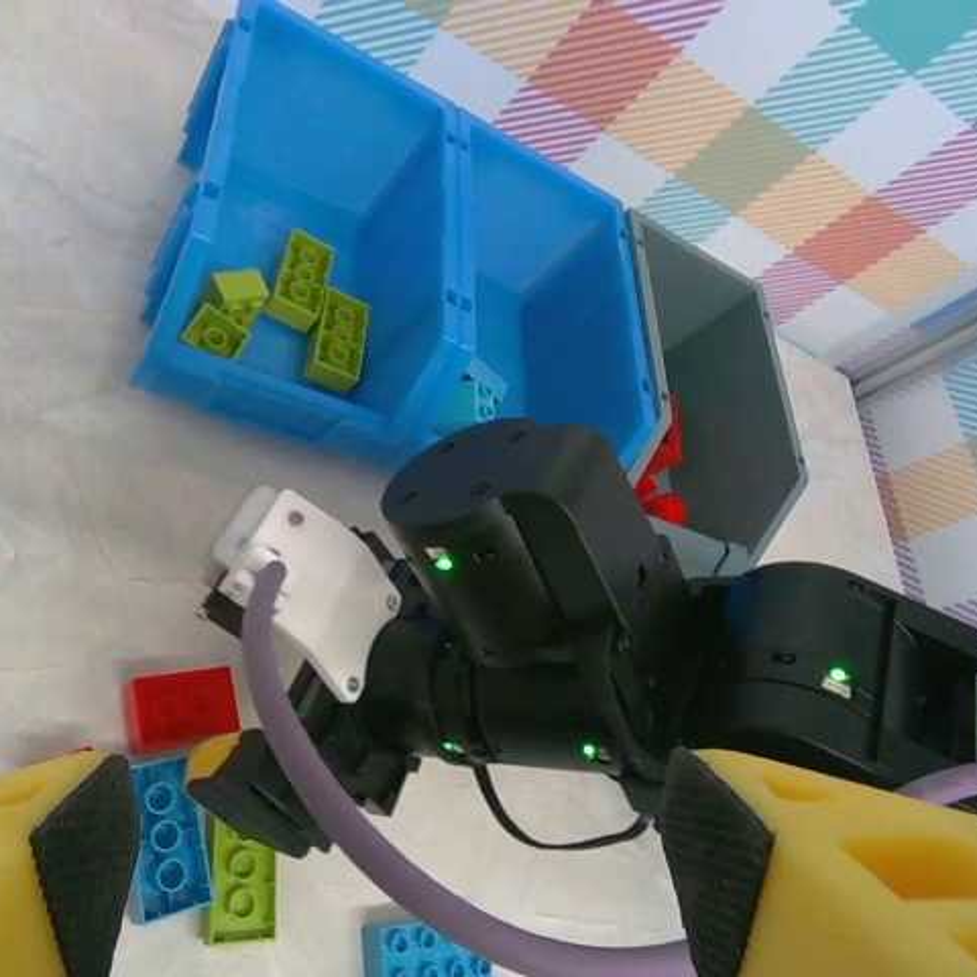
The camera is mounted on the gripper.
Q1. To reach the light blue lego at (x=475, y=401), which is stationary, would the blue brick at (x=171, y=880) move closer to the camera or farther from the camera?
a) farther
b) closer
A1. a

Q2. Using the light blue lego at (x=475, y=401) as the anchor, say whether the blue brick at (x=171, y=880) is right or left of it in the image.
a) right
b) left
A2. b

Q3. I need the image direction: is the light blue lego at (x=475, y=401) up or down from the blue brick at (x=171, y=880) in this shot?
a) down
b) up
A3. b

